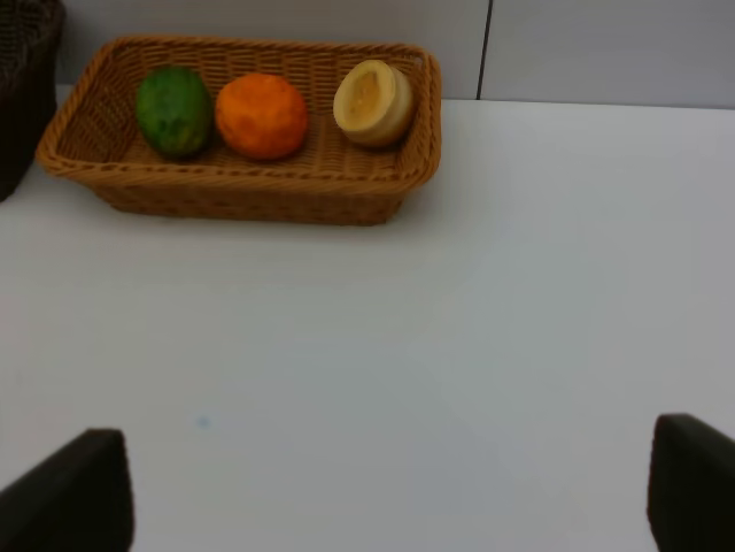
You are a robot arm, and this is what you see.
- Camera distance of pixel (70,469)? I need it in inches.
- It's 4.0in away.
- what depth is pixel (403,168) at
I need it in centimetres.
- The camera is 57.3cm from pixel (403,168).
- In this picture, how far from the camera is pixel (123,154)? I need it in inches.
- Estimated at 23.9in.
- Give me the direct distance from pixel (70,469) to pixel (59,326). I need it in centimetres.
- Looks like 43.2cm.
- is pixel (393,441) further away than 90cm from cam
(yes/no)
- no
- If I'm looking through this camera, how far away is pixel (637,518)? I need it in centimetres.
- Somewhere near 39.3cm.
